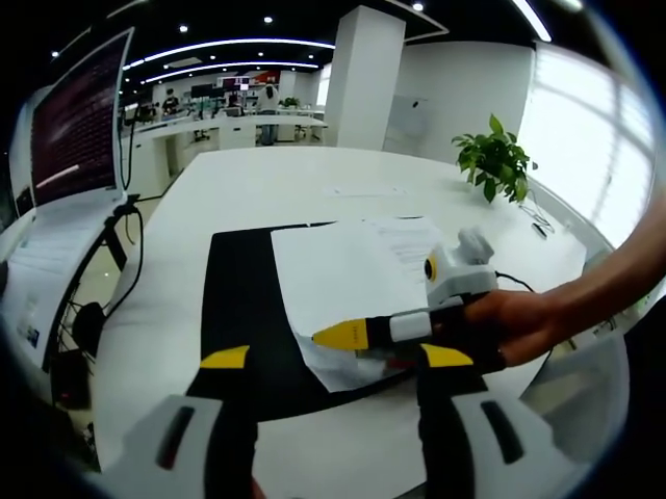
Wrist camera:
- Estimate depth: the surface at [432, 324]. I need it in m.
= 0.17
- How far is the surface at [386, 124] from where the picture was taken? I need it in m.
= 2.77
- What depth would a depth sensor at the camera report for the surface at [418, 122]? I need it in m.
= 2.71
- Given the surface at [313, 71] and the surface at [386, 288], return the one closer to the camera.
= surface at [386, 288]
